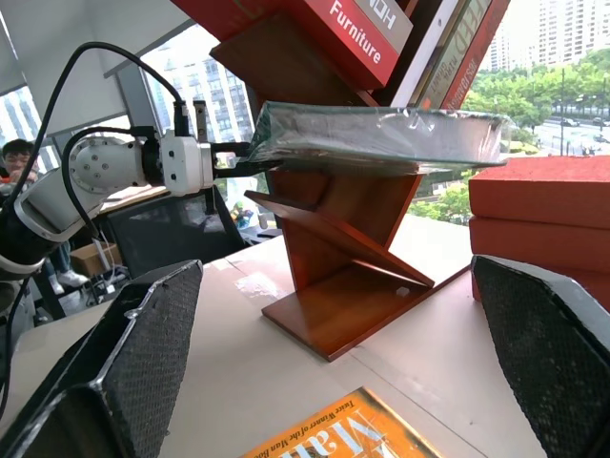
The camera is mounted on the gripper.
Question: The spot at (x=558, y=16) vs the spot at (x=486, y=185), which is nearer the lens?
Answer: the spot at (x=486, y=185)

Question: Camera distance of the spot at (x=101, y=193)? Give it in centimeters.
Answer: 37.8 cm

Question: Find the distance between the spot at (x=141, y=153) and the camera. Give it in centimeters.
Answer: 36.8 cm

Question: whether the spot at (x=333, y=195) is farther from the viewer than the spot at (x=427, y=41)
Return a boolean.
Answer: true

Question: distance camera the spot at (x=269, y=200)
Give it in centimeters.
Answer: 46.3 cm

